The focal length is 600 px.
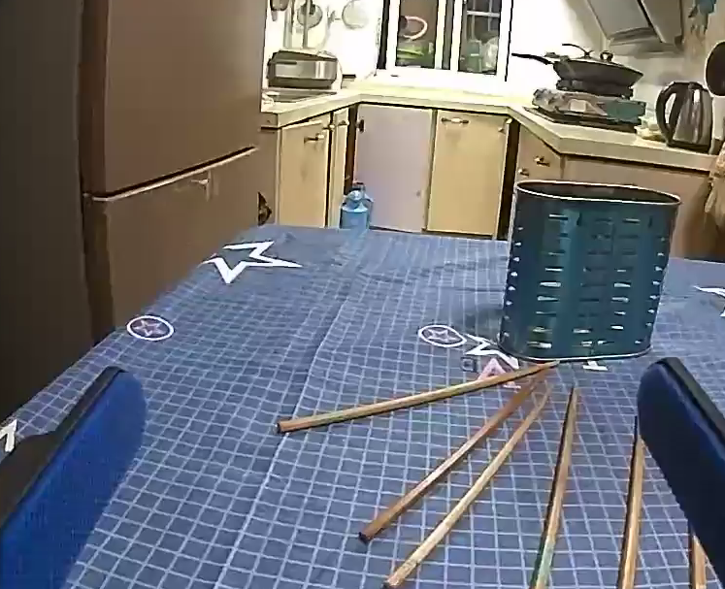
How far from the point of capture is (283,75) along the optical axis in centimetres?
300.9

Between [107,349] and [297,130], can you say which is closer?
[107,349]

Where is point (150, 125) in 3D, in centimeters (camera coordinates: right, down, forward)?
(-32.4, -24.7, 83.7)

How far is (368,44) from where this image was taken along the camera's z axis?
326.6 cm

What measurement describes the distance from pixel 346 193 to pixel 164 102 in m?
2.161

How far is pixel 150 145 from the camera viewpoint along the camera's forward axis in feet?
2.779

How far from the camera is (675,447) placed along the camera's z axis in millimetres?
92

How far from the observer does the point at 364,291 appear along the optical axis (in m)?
0.613

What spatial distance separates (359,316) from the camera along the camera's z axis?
0.555 m

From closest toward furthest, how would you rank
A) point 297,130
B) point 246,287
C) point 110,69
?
point 246,287 → point 110,69 → point 297,130

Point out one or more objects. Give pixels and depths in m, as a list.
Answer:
- blue star-patterned tablecloth (235, 585): 0.254 m
- teal perforated utensil holder (586, 272): 0.459 m

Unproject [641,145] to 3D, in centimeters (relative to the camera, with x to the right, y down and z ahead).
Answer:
(80.3, -41.3, 154.5)

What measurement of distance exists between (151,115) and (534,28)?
2940 millimetres

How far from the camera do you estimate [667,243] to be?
461 mm

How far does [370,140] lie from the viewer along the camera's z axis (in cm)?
304.0

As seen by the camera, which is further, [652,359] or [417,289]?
[417,289]

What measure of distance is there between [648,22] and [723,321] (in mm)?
1842

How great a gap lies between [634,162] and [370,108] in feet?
5.757
